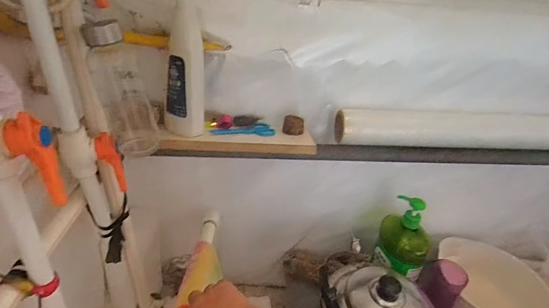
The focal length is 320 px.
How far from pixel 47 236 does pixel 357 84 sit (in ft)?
1.789

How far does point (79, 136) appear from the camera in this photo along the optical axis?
385 millimetres

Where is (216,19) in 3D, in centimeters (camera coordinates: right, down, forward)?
(-9.9, -23.0, 53.9)

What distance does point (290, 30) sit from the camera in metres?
0.560

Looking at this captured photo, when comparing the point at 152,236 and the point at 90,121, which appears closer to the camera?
the point at 90,121

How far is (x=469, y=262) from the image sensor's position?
825 millimetres

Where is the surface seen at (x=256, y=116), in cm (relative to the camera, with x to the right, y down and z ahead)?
(-3.5, -7.3, 61.5)

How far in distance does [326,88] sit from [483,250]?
64.1 cm

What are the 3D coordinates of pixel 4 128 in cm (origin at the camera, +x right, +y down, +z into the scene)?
(-21.0, -2.0, 24.7)

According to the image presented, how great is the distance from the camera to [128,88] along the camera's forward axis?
40.6 centimetres

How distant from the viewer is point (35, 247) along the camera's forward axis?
327 mm

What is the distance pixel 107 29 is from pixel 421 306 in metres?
0.687

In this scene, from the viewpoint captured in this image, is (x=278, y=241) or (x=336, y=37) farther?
(x=278, y=241)

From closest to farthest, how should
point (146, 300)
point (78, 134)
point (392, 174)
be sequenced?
point (78, 134) → point (146, 300) → point (392, 174)

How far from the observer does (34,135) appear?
0.834 ft

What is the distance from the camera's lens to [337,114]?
647mm

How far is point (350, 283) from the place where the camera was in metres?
0.621

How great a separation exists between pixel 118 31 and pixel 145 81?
197 millimetres

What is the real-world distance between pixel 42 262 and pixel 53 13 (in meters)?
0.274

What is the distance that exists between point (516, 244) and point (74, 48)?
1.234 metres

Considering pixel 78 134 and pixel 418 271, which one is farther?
pixel 418 271

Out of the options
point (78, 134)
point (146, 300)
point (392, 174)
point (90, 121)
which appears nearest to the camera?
point (78, 134)

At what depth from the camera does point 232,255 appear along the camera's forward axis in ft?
2.833
